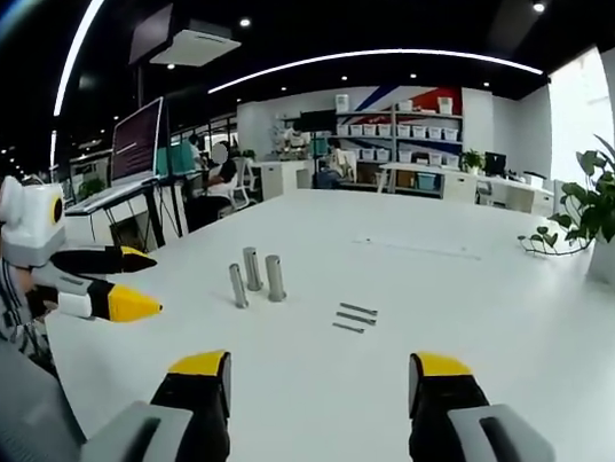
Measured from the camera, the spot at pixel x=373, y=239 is 0.535 m away.
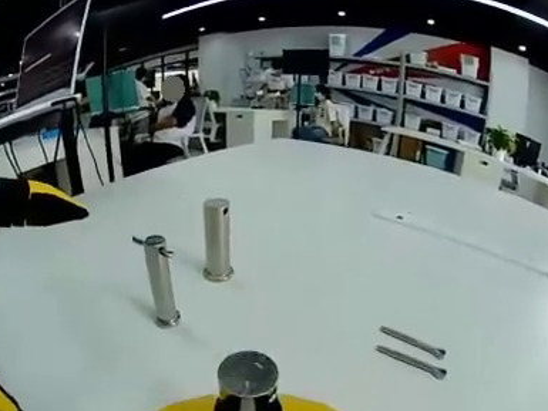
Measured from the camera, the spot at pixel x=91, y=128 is 1.639 m away.
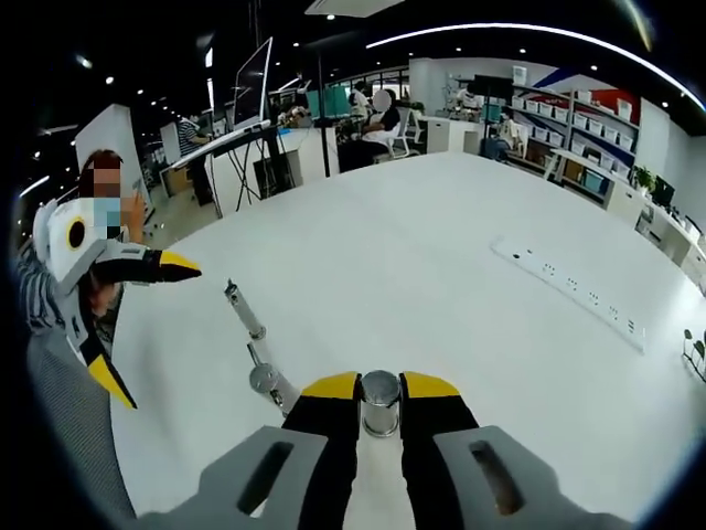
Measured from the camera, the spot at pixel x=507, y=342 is 0.185 m away.
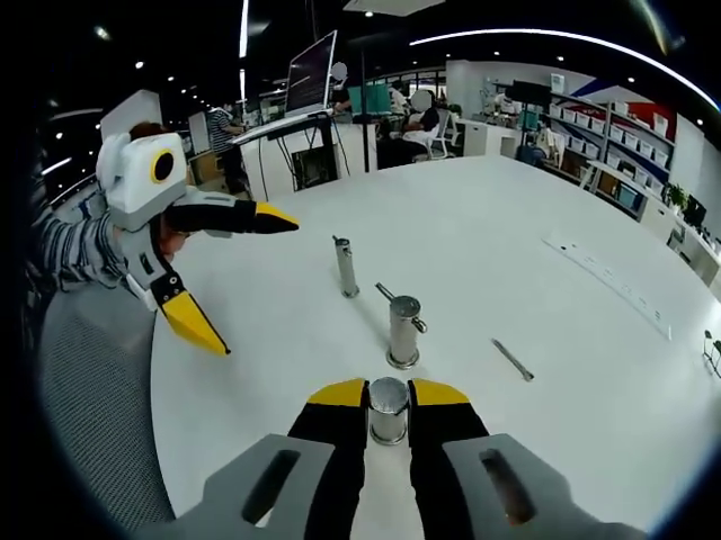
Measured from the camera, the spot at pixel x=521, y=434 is 0.122 m away.
